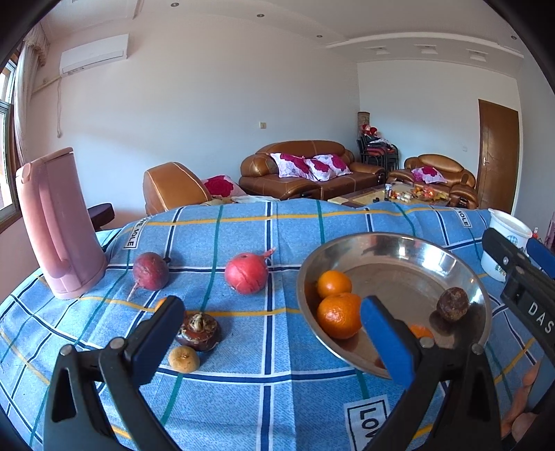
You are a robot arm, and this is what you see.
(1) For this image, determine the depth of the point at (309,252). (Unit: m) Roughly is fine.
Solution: 0.3 m
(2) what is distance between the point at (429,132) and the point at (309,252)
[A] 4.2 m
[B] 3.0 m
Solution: [A] 4.2 m
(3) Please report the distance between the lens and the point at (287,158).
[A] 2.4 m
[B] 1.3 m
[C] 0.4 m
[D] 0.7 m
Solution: [A] 2.4 m
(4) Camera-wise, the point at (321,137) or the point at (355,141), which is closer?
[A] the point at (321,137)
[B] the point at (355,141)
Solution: [A] the point at (321,137)
